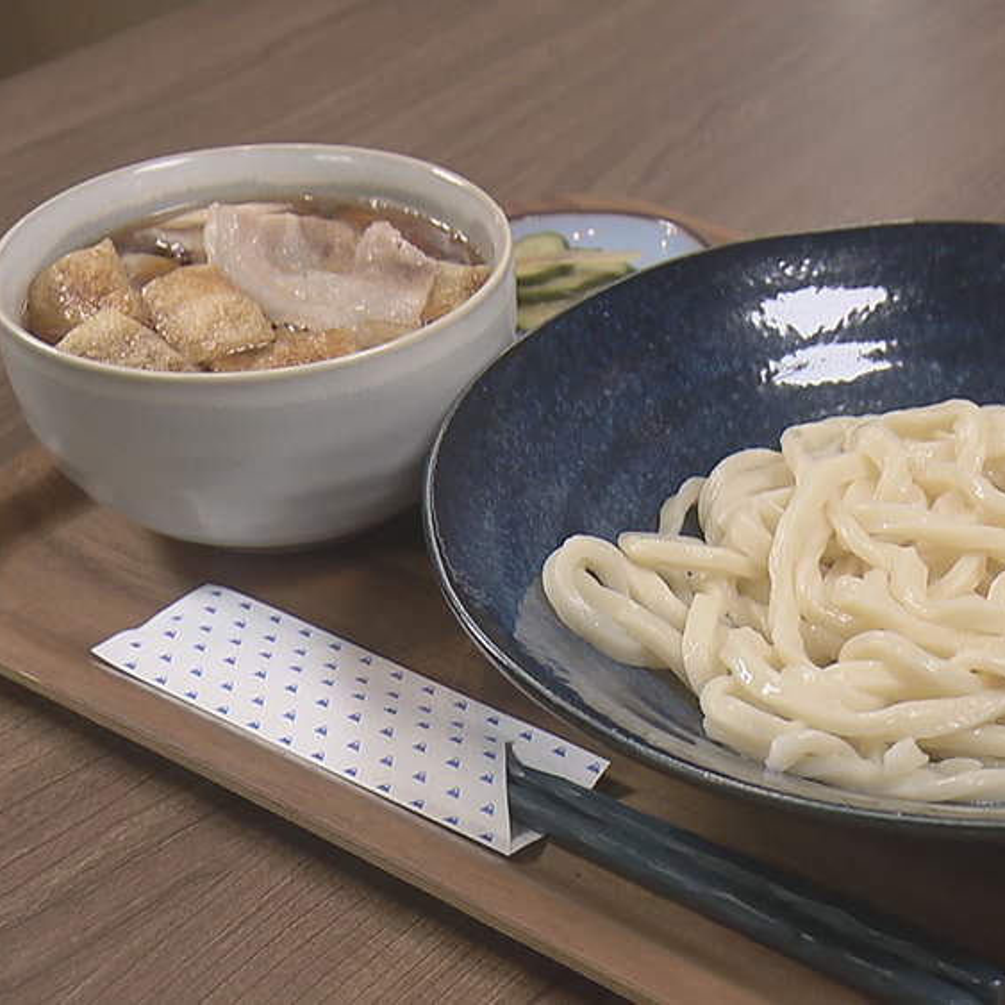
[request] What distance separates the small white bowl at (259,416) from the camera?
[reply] I'd estimate 52 cm.
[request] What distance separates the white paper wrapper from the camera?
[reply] I'd estimate 52 cm.
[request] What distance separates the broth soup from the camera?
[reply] I'd estimate 57 cm.
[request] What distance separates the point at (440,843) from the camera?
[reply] I'd estimate 48 cm.
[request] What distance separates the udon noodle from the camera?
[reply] I'd estimate 52 cm.
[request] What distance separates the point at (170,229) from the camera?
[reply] I'd estimate 59 cm.
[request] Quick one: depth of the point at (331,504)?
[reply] The point at (331,504) sits about 55 cm away.
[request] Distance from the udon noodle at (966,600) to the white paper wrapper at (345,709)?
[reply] Roughly 14 cm.
